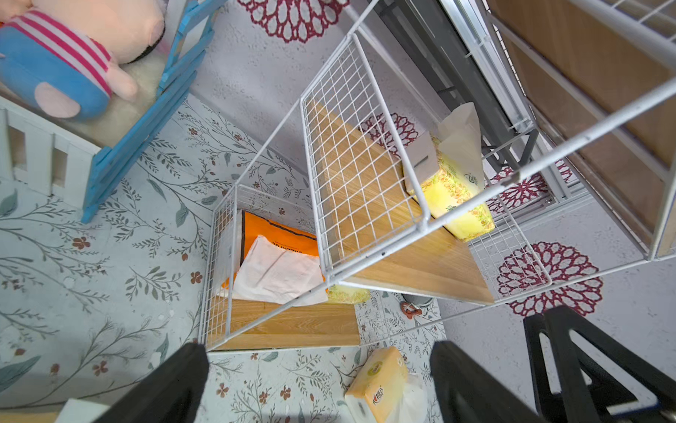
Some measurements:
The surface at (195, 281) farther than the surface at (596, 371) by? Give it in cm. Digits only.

16.0

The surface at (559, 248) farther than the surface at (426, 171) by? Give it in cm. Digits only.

39.0

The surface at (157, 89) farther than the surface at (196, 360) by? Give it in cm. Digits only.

20.9

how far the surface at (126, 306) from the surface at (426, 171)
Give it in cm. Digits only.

37.1

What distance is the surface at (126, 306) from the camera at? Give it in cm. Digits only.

26.7

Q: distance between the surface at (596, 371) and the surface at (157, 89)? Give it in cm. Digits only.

47.1

